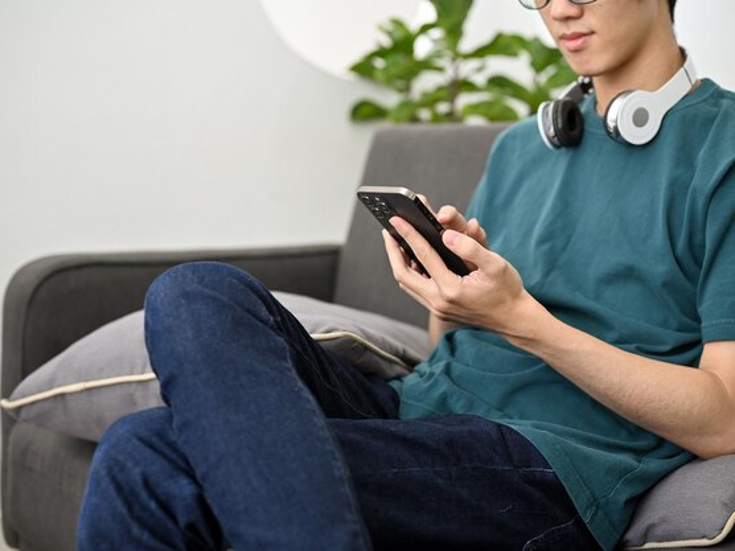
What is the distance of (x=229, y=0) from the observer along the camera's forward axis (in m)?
2.58

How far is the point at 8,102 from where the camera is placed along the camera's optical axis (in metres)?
2.29

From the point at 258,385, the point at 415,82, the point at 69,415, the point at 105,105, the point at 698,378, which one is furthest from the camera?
the point at 415,82

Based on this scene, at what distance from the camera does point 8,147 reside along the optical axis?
2297 millimetres

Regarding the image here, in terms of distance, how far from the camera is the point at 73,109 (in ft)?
7.80

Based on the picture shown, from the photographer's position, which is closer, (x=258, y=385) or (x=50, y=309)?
(x=258, y=385)

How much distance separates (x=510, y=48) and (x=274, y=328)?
1658 mm

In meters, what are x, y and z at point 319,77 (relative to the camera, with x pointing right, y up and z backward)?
(-0.12, 0.50, -2.73)

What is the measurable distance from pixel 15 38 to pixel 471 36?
4.18 ft

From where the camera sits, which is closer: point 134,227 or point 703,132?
point 703,132

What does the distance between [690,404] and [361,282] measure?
38.2 inches

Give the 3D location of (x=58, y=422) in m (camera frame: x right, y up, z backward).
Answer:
(-0.45, -0.21, -1.57)

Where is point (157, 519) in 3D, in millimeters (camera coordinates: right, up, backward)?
(-186, -217, -962)

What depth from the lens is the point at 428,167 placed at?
1962mm

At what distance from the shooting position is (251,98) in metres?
2.64

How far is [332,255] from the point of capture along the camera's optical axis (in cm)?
215

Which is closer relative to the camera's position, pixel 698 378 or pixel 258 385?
pixel 258 385

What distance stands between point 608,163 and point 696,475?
0.42 metres

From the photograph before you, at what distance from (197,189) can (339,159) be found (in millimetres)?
407

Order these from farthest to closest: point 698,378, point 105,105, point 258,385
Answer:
1. point 105,105
2. point 698,378
3. point 258,385

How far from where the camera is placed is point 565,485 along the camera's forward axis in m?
1.10

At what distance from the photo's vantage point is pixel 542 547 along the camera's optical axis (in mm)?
1079

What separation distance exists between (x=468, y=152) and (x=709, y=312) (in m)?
0.78
